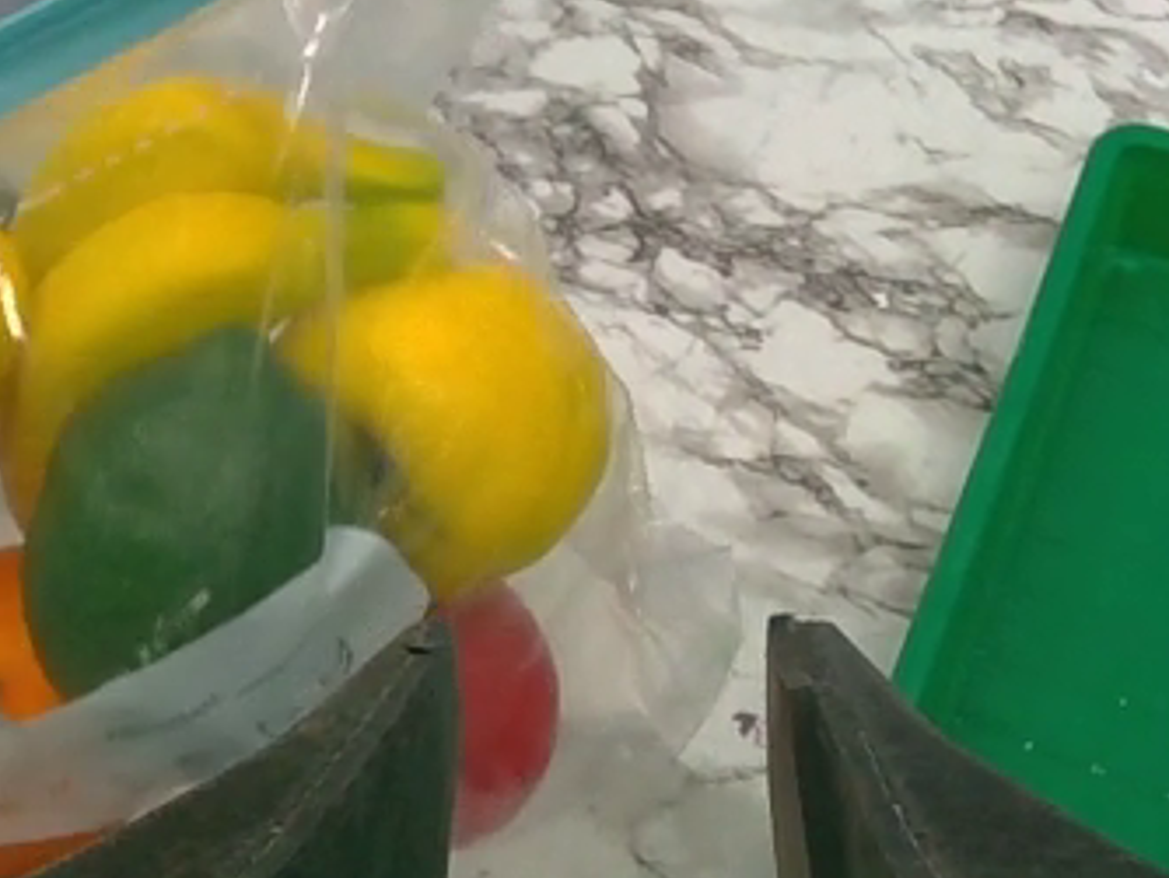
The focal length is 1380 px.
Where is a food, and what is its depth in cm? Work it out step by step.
Location: (183, 501)
Edges: (25, 574), (322, 425)
Apparent size = sqrt((322 - 25)**2 + (574 - 425)**2) = 332 px
True size ~ 5.6 cm
Distance = focal length * true size / apparent size = 1380 * 5.6 / 332 = 23.3 cm
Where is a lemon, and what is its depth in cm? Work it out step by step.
Location: (470, 379)
Edges: (400, 281), (550, 546)
Apparent size = sqrt((550 - 400)**2 + (546 - 281)**2) = 305 px
True size ~ 5.9 cm
Distance = focal length * true size / apparent size = 1380 * 5.9 / 305 = 26.7 cm
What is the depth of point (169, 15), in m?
0.222
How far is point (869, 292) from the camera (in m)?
0.587
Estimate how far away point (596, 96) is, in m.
0.663
